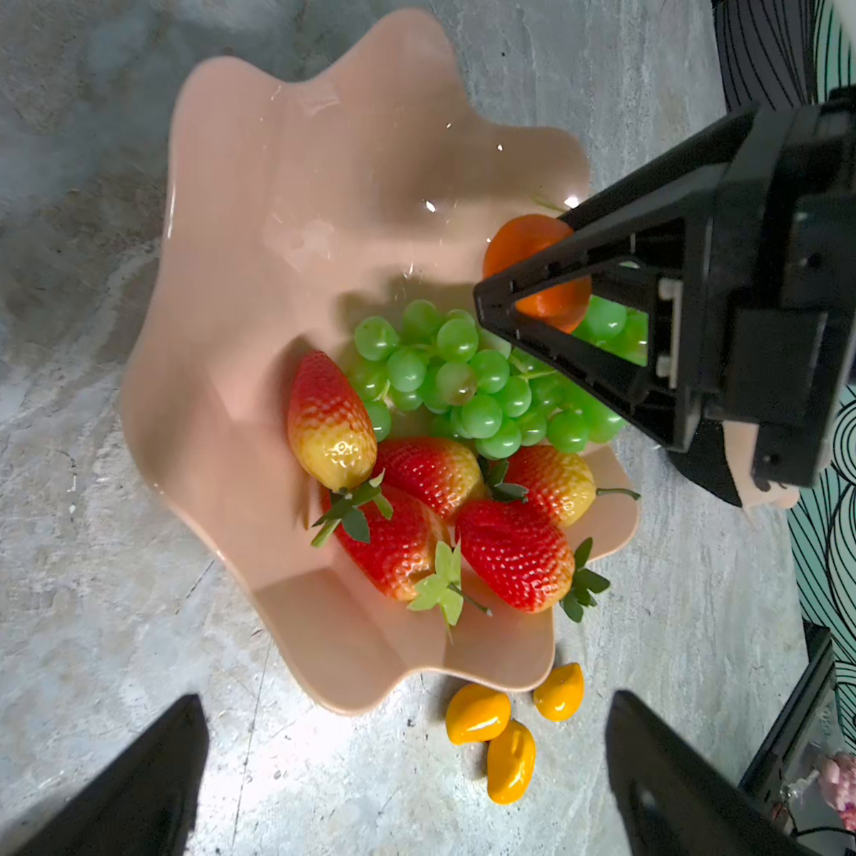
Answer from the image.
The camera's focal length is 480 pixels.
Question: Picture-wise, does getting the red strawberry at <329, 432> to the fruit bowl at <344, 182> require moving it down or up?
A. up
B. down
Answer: A

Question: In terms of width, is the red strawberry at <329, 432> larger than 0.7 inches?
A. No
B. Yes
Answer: B

